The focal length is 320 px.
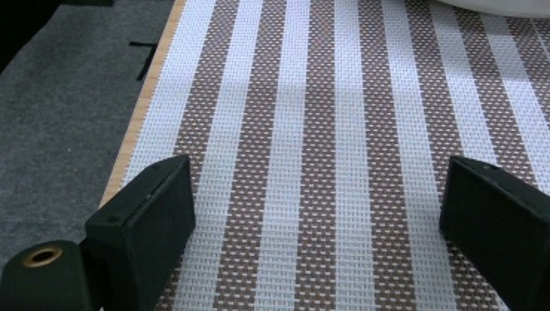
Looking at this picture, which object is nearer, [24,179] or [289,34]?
[289,34]

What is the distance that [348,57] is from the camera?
0.442 ft

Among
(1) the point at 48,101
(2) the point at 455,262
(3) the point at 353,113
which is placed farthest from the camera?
(1) the point at 48,101

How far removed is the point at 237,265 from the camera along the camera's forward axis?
95 millimetres

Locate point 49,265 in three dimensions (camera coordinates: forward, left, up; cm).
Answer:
(5.7, 3.9, -1.9)

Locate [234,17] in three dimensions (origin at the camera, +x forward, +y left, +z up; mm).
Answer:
(150, 19, 64)

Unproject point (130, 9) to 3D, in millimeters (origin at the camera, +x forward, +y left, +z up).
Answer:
(1165, 513, 518)

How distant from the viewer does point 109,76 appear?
1.01m

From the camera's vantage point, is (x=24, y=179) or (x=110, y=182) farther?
(x=24, y=179)

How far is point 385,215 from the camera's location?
0.10 metres

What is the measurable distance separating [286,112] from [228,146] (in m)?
0.03

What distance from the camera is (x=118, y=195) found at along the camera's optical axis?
70 millimetres

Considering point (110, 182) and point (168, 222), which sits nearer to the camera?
point (168, 222)

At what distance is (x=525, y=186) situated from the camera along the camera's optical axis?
0.07 m

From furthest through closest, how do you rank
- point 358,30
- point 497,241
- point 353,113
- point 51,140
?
point 51,140
point 358,30
point 353,113
point 497,241

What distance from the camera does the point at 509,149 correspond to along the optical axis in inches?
4.34

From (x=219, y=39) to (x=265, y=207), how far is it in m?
0.08

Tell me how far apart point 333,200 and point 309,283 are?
2.7 cm

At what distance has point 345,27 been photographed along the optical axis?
0.14 metres

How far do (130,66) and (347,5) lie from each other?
1.03 metres

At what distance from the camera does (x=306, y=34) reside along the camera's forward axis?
0.14 metres

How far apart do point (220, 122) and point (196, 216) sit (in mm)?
36

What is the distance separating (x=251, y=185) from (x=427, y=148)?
0.207 feet
